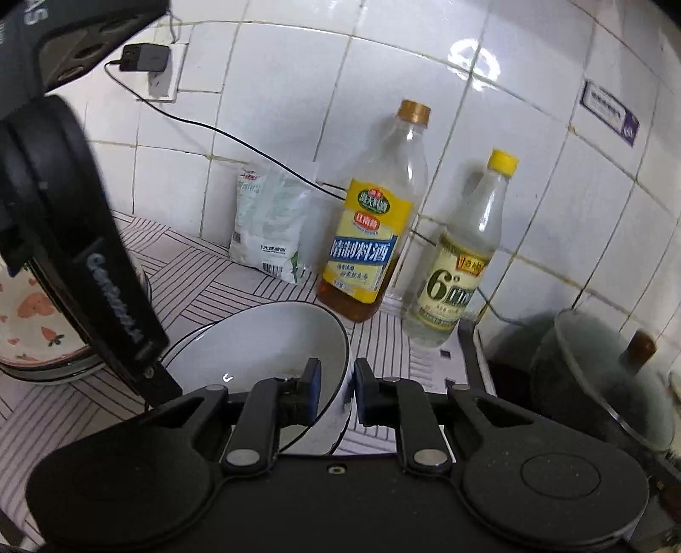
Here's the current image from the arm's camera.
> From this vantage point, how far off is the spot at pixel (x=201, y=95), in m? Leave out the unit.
0.346
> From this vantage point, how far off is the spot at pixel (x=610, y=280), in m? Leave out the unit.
0.393
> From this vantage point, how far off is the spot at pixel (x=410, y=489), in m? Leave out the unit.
0.049
